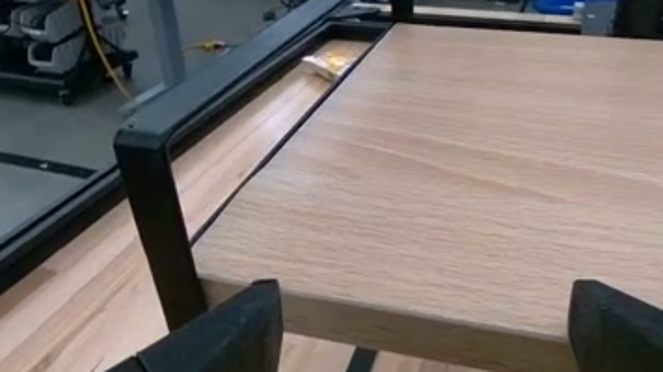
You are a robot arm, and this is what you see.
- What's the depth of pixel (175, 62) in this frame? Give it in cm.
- 301.7 centimeters
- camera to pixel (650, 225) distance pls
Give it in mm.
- 143 millimeters
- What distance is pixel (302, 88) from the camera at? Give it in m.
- 0.640 meters
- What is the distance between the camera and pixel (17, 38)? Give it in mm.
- 2902 millimeters
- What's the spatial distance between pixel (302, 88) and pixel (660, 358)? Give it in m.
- 0.583 meters
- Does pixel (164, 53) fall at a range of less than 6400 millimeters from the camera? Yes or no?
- yes
